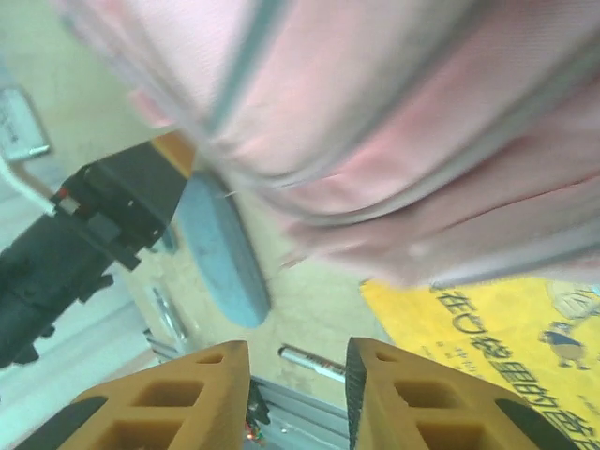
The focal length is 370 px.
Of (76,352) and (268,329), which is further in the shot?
(76,352)

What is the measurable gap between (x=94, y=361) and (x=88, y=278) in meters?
0.602

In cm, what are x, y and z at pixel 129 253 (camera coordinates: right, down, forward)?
(-10.9, 2.0, 23.8)

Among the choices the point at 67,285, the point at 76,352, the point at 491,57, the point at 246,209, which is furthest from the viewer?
the point at 76,352

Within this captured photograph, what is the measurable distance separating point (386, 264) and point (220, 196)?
21.6 cm

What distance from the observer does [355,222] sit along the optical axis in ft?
0.510

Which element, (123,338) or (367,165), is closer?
(367,165)

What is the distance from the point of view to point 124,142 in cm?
43.3

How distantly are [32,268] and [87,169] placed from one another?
72 mm

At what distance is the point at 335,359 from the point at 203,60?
0.267 meters

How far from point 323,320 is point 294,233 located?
15.1 cm

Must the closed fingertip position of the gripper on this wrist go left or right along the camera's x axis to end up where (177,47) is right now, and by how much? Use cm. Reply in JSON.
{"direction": "left", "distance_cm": 5.7}

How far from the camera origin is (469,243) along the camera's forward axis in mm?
110

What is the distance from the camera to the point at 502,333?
187mm

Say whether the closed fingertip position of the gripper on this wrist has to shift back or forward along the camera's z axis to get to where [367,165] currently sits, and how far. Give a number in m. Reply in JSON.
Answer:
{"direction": "forward", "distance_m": 0.052}

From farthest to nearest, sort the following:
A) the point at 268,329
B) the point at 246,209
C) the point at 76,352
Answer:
the point at 76,352 → the point at 268,329 → the point at 246,209

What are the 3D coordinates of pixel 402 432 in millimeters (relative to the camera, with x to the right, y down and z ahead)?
(16, 32, 55)

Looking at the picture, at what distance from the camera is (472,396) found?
0.212 feet

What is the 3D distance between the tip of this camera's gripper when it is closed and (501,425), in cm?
4.8

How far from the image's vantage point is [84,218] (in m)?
0.229

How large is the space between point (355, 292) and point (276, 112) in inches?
6.48

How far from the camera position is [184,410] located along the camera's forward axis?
61 millimetres

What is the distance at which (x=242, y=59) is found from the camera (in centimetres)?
14.8

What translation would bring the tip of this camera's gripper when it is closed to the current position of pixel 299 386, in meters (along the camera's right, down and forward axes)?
(0.001, 0.145, 0.308)

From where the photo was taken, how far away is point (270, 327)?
0.387 m

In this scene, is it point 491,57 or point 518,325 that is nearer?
point 491,57

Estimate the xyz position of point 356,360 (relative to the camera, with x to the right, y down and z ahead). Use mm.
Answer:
(13, 30, 81)
